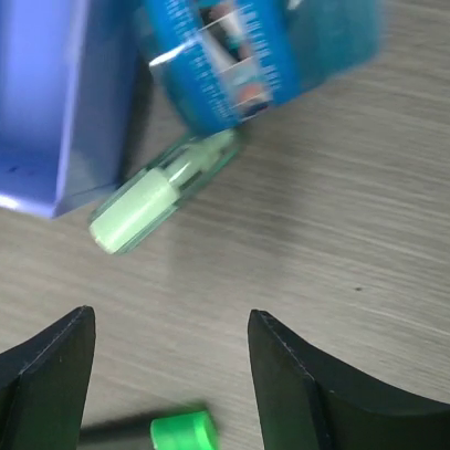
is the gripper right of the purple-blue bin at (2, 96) Yes.
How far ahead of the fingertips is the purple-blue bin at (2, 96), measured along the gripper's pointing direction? About 124 mm.
